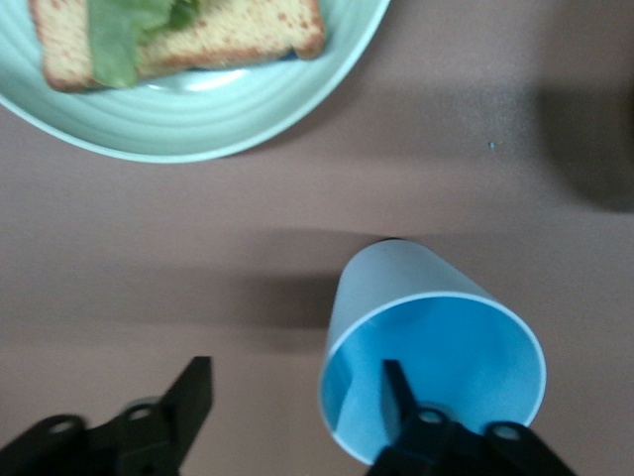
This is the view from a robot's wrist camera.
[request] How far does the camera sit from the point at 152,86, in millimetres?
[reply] approximately 172 millimetres
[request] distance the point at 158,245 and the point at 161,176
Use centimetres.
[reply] approximately 3.7 centimetres
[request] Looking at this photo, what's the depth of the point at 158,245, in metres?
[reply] approximately 0.202 metres
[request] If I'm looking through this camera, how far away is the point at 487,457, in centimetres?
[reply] approximately 10.0 centimetres
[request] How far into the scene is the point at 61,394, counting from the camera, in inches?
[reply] approximately 9.3 inches
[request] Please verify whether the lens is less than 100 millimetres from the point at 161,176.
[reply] nope
